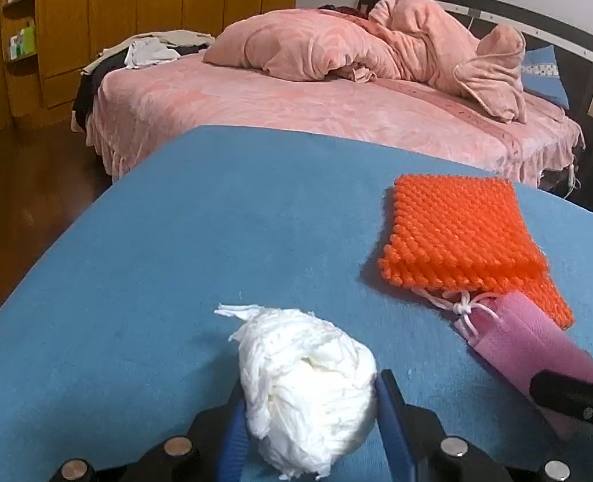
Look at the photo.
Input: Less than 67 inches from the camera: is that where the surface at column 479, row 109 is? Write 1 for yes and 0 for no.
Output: 1
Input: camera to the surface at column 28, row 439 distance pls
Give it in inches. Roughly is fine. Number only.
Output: 4
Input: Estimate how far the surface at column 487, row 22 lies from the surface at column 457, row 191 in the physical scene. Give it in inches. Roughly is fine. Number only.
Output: 90
